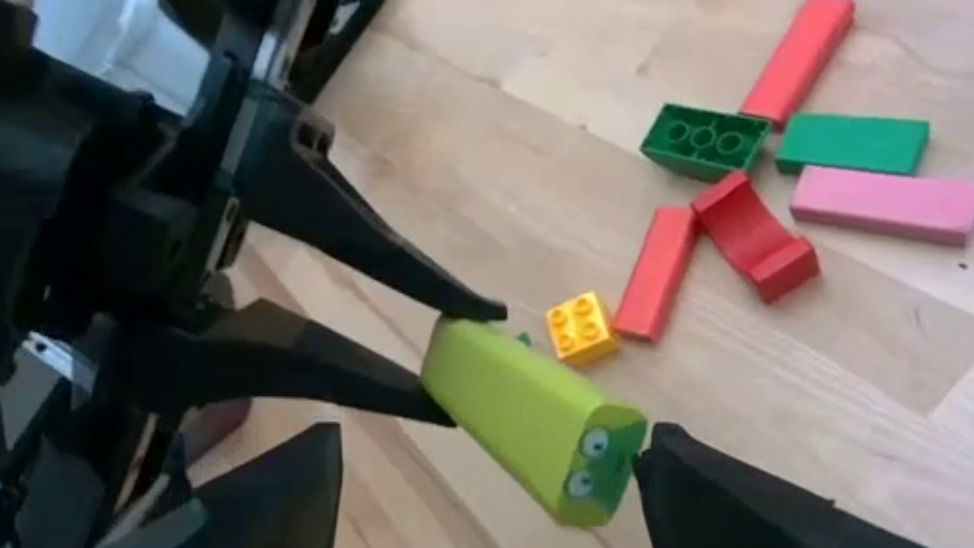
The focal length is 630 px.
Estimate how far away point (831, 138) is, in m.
0.316
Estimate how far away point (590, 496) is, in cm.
12.1
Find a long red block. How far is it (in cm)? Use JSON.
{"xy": [825, 14], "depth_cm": 33.9}
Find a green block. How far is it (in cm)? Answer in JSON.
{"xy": [871, 144], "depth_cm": 30.5}
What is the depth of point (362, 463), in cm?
44.7
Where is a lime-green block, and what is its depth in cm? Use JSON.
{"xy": [560, 436], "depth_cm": 12.4}
